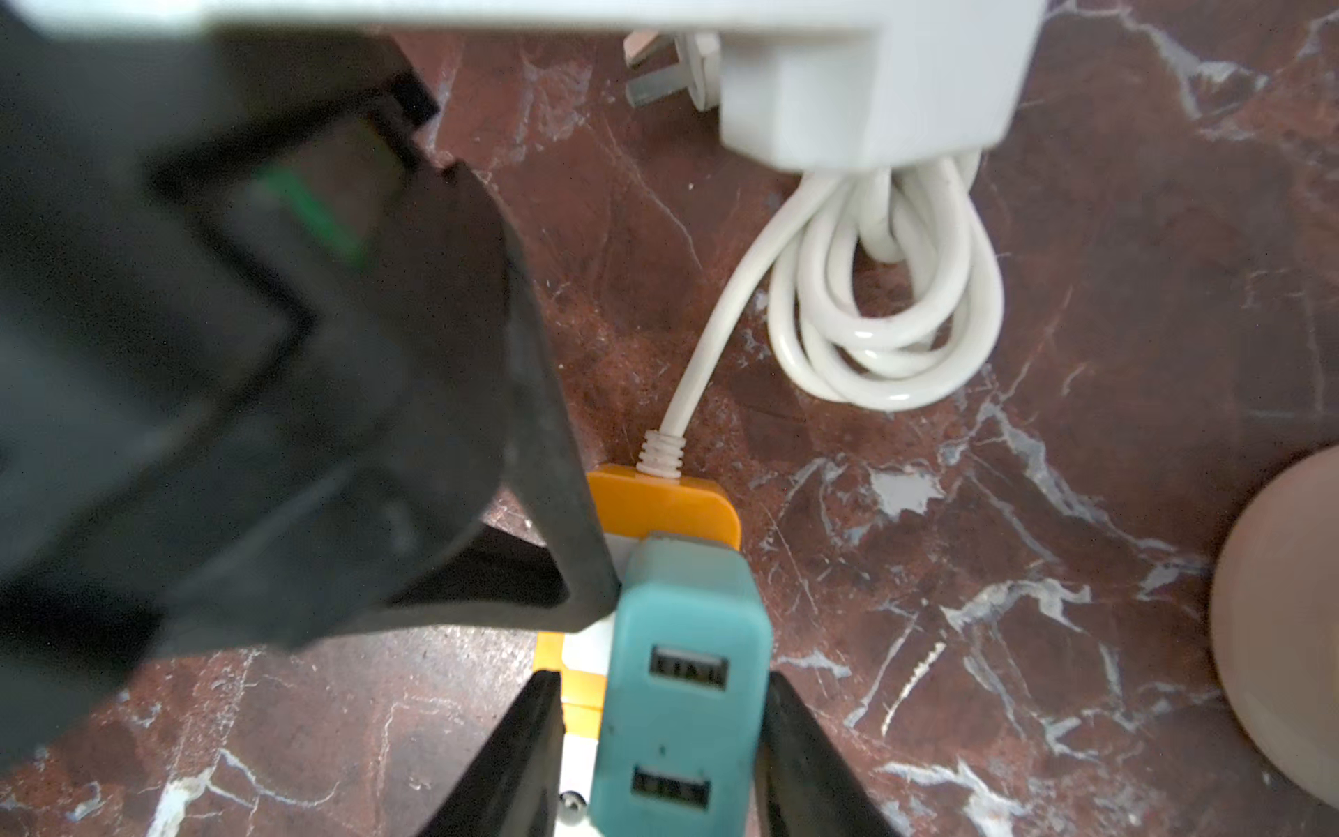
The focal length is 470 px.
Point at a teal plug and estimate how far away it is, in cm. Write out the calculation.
Location: (690, 660)
Edges: (608, 682), (764, 704)
Span in pixels = √((764 - 608)² + (704 - 682)²) = 158 px
Actual span ≈ 2.5 cm
Depth = focal length × actual span / span in pixels = 470 × 2.5 / 158 = 7.4 cm
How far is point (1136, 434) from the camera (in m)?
0.142
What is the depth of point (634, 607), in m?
0.076
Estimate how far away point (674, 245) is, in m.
0.155
